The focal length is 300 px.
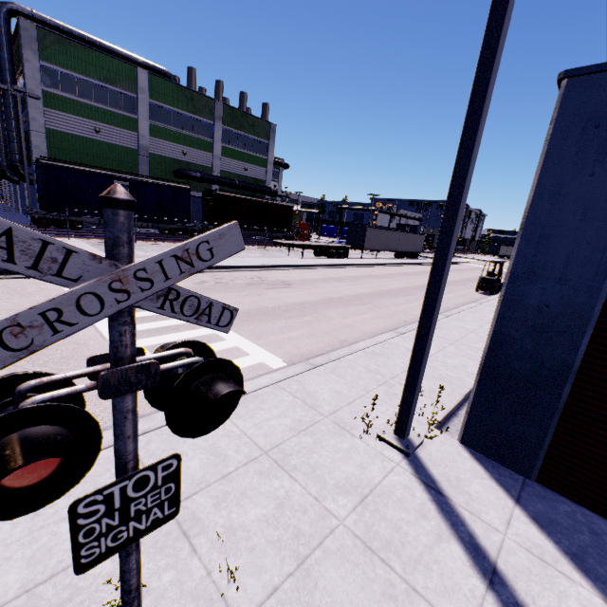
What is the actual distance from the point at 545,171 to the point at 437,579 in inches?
177

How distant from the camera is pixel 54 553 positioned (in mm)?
2582

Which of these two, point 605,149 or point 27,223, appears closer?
point 605,149

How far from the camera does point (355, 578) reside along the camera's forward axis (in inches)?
105

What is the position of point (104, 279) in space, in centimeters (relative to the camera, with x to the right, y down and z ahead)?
(-73, -9, 111)

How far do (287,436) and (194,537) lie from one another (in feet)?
5.59

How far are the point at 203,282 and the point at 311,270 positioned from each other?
9309mm

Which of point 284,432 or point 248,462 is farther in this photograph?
point 284,432

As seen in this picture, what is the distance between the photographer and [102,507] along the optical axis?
1376mm

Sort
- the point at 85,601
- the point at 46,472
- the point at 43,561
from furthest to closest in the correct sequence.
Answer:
the point at 43,561 > the point at 85,601 > the point at 46,472

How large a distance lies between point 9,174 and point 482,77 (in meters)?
47.9

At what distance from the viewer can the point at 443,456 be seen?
170 inches

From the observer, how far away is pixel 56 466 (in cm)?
111

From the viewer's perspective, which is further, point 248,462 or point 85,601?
point 248,462

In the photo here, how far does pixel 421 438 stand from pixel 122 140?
35.3 m

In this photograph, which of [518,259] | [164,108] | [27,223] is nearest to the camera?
[518,259]

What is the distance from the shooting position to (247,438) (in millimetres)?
4188

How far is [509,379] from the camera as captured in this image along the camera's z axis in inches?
162

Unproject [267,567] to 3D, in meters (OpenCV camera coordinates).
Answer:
(-0.31, 2.33, 2.67)

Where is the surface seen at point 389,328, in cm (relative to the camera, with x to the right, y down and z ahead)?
(303, 89, 1072)

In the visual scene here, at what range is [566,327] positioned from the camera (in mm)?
3645

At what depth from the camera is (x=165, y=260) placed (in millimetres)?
1248

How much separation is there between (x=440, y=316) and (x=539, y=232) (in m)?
8.90
